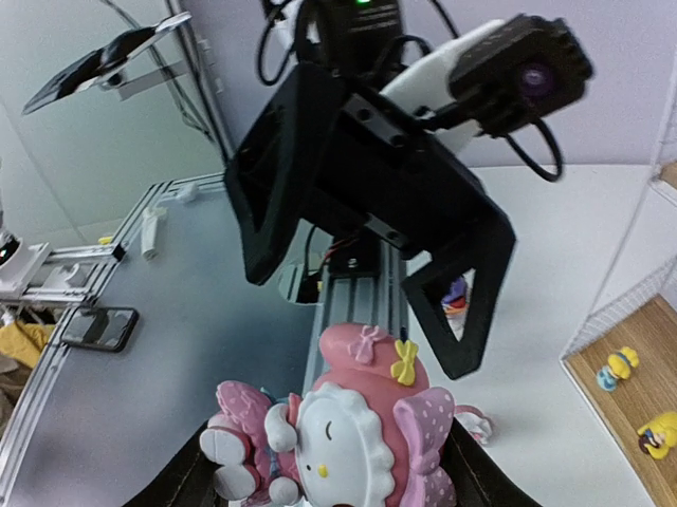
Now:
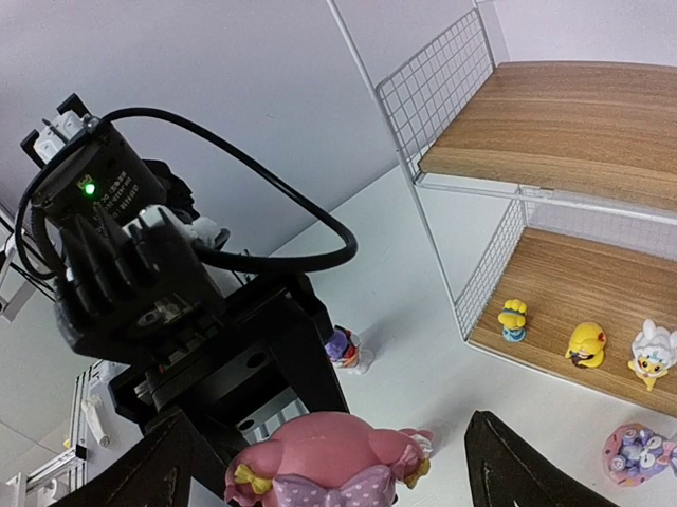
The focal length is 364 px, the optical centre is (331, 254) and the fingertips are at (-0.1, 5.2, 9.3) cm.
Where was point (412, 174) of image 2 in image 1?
[653, 175]
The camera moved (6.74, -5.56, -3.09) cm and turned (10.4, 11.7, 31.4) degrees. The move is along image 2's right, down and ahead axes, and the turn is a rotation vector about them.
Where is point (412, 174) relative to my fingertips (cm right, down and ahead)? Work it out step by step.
Same point in image 1: (653, 175)
Lens distortion: too large to triangulate
Estimated depth ≈ 25.2 cm
Right of the camera ≈ 5.8 cm
Down from the camera ≈ -5.7 cm
From the fingertips = (right, down, depth) - fingertips = (5.8, -5.7, 25.2) - (-0.1, 5.2, 9.3) = (5.9, -10.9, 15.9) cm
Would closing now pinch that exact spot? no
